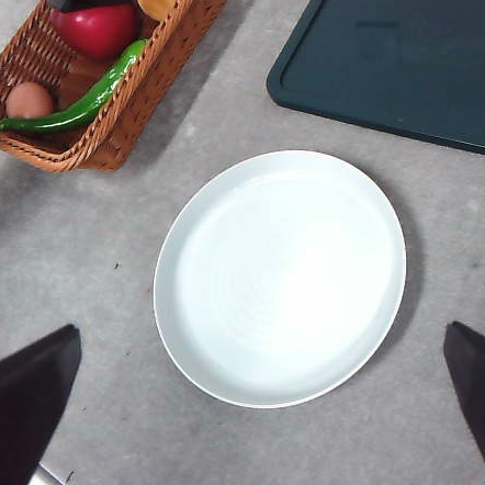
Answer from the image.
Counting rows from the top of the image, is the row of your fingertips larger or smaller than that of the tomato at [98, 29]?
larger

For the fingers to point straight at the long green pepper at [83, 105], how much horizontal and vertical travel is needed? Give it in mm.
left by 163 millimeters and up by 5 millimeters

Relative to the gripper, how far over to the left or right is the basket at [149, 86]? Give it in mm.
left by 101 millimeters

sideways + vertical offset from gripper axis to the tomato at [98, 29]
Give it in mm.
left by 157 millimeters and up by 71 millimeters

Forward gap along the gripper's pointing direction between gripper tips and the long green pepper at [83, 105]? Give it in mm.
~357 millimeters

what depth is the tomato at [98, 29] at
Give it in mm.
~476 millimeters

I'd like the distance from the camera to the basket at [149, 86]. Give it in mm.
~446 millimeters

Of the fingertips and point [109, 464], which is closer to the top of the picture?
the fingertips

